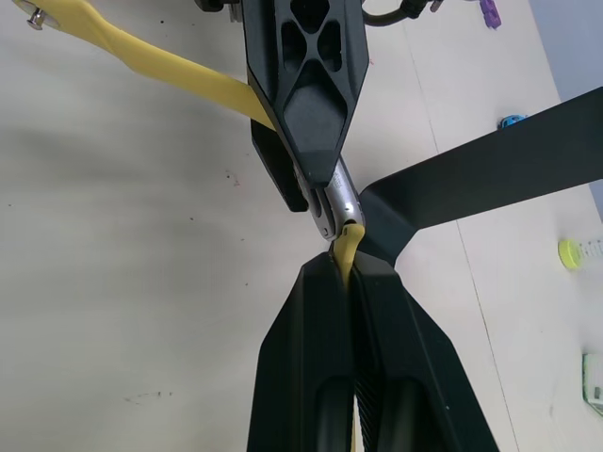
Checking the spot at (x=216, y=224) against the spot at (x=292, y=35), the one with less depth is the spot at (x=292, y=35).
In camera coordinates, the spot at (x=519, y=123) has a depth of 0.17 m.
The spot at (x=66, y=141) appears at a camera distance of 0.16 m.
